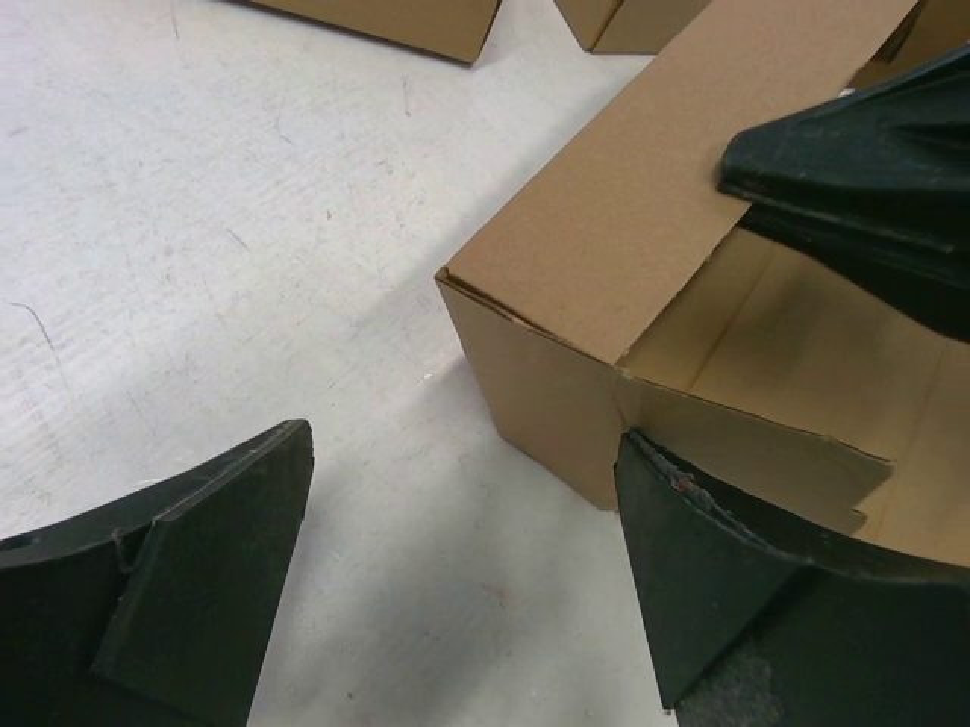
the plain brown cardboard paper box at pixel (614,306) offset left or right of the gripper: right: 0.034m
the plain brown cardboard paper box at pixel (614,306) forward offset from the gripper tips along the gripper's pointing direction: 0.014m
